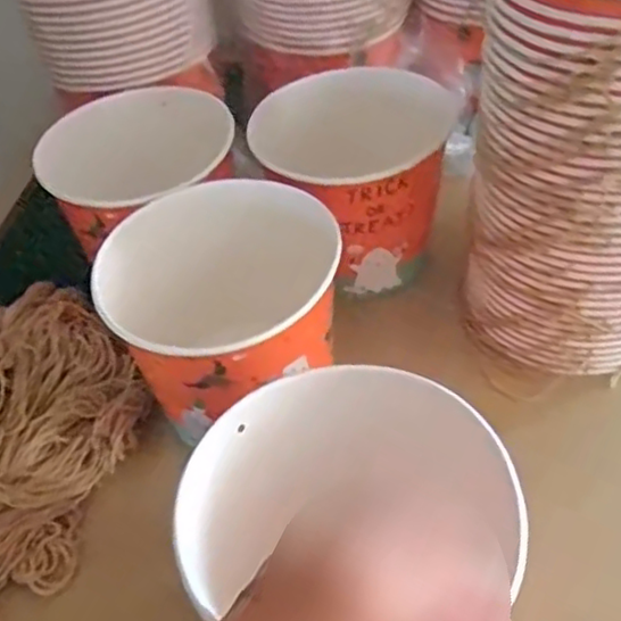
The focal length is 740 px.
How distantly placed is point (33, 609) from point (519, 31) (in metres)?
0.45

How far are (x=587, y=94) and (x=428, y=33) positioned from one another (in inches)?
14.36

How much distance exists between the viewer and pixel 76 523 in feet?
1.58

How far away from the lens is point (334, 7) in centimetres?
66.0

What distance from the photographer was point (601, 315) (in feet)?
1.62

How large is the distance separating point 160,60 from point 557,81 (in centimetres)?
37.3

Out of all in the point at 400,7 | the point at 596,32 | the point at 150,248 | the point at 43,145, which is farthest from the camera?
the point at 400,7

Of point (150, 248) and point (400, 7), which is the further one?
point (400, 7)

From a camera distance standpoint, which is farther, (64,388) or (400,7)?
(400,7)

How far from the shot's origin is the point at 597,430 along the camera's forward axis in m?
0.51

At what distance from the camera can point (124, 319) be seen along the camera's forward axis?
1.616 feet

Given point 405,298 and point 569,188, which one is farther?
point 405,298

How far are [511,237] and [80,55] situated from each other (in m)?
0.40

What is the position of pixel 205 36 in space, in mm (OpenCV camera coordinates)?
(-93, -242, 660)

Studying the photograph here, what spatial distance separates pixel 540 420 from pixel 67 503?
327mm

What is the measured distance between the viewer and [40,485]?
0.48 m

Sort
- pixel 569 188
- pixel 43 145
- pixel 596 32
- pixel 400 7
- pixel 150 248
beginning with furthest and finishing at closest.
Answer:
1. pixel 400 7
2. pixel 43 145
3. pixel 150 248
4. pixel 569 188
5. pixel 596 32

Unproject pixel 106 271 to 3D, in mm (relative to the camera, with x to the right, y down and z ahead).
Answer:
(-133, -25, 482)

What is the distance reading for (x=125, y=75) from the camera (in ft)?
2.13

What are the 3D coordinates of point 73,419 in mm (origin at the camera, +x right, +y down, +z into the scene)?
(-164, 75, 509)

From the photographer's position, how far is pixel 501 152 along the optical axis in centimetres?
47.4

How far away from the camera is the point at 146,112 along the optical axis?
658 mm

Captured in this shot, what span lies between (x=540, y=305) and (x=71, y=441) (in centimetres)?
33.6
